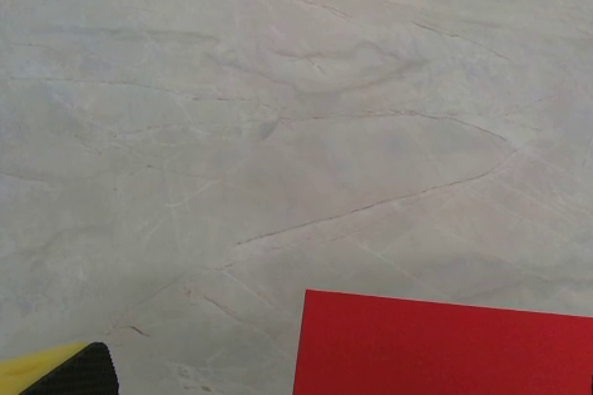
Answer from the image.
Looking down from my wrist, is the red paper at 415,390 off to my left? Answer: no
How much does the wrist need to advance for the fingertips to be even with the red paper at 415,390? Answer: 3.4 cm
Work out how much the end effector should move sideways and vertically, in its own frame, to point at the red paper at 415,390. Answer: 1.9 cm to the right and 4.5 cm down
